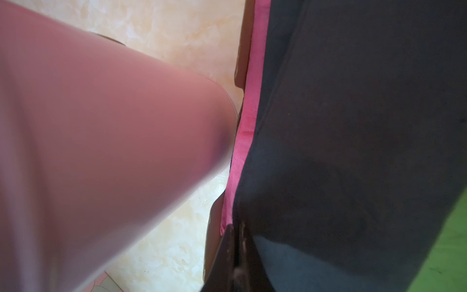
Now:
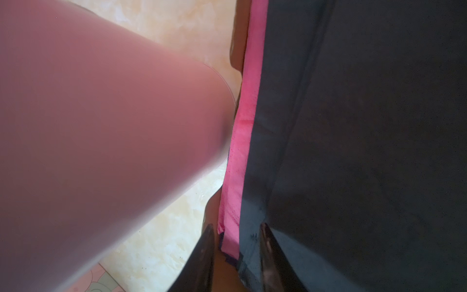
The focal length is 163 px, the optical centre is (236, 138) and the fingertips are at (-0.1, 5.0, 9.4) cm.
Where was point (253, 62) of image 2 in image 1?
[253, 81]
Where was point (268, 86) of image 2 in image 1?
[265, 101]
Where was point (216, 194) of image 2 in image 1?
[220, 198]
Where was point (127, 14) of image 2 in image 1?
[138, 32]
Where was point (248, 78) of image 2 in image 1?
[249, 95]
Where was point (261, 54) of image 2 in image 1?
[261, 75]
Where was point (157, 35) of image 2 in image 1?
[166, 51]
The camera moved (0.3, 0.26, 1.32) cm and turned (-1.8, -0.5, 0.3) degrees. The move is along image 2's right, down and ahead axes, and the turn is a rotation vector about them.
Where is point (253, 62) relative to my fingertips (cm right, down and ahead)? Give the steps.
Match in image 1: (253, 81)
Lens distortion: small
Without the rotation = (253, 81) rotated by (1.8, 0.5, -0.3) degrees = (254, 75)
Disparity in y = 75 − 62 = 13 px
Pixels from centre = 75 − 138 = -63 px
Depth = (focal length × move down − pixels from centre × move ahead) ÷ disparity = (163 × 0.26 − (-63) × 1.32) ÷ 13 = (42.38 − (-83.16)) ÷ 13 = 125.54 ÷ 13 = 9.7 cm
Right of the camera ≈ 1.0 cm
Down from the camera ≈ -4.2 cm
Offset = (right, down, depth) − fingertips = (1.0, -4.2, 9.7) − (-0.1, 5.0, 9.4) = (1.1, -9.2, 0.3) cm
Between the fingers? no
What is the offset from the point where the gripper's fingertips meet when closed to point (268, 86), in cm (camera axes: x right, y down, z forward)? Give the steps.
Match in image 1: (265, 101)
Lens distortion: small
Without the rotation = (265, 101) rotated by (1.8, 0.5, -0.3) degrees = (266, 95)
Disparity in y = 95 − 86 = 9 px, too small to triangulate
Depth ≈ 9.2 cm
Right of the camera = (x − centre x) × depth ÷ focal length = (268 − 236) × 9.2 ÷ 163 = 1.8 cm
Down from the camera = (y − centre y) × depth ÷ focal length = (86 − 138) × 9.2 ÷ 163 = -2.9 cm
Offset = (right, down, depth) − fingertips = (1.8, -2.9, 9.2) − (-0.1, 5.0, 9.4) = (1.9, -7.9, -0.2) cm
Between the fingers? no
